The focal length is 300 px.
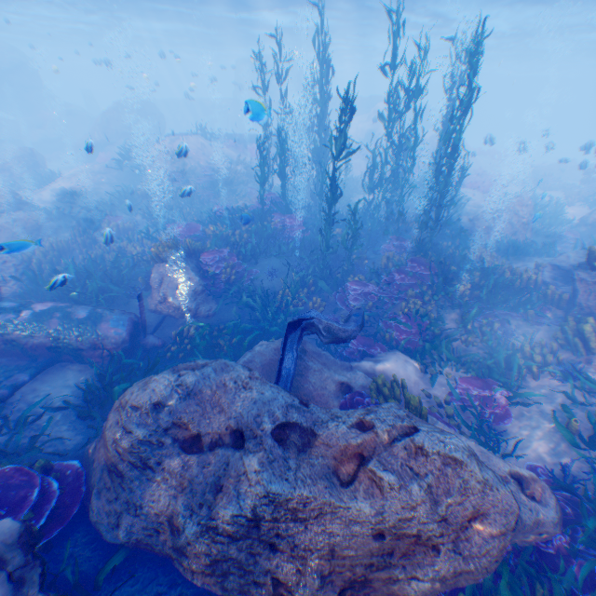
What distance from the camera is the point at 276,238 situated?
40.2 ft

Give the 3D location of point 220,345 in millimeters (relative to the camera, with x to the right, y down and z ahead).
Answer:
(-2108, 1300, 8078)

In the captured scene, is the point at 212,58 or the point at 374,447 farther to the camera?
the point at 212,58

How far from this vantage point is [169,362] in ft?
26.9

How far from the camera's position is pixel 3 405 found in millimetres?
5953

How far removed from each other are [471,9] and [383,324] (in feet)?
106

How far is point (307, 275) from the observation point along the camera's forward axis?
36.6 ft

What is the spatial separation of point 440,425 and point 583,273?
6.23 m

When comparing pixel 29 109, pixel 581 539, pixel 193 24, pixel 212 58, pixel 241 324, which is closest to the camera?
pixel 581 539

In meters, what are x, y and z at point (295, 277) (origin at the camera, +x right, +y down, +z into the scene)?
(-0.08, -0.71, 10.50)

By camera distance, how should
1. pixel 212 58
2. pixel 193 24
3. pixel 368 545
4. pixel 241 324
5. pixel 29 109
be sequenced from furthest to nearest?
pixel 212 58
pixel 29 109
pixel 193 24
pixel 241 324
pixel 368 545

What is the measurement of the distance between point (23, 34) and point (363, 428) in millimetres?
64597

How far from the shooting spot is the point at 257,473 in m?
3.85

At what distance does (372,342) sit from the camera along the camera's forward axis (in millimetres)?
8695

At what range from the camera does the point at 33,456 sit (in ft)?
18.1

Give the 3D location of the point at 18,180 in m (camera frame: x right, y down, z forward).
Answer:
(-19.51, -8.22, 20.78)

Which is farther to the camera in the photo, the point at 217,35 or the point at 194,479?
the point at 217,35

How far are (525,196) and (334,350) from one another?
44.6 feet

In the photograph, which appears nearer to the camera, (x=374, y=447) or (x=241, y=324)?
(x=374, y=447)

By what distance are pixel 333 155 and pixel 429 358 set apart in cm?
631

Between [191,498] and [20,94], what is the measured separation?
4912cm

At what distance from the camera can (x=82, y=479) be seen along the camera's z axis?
505cm

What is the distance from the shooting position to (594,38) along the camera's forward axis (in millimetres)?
33938
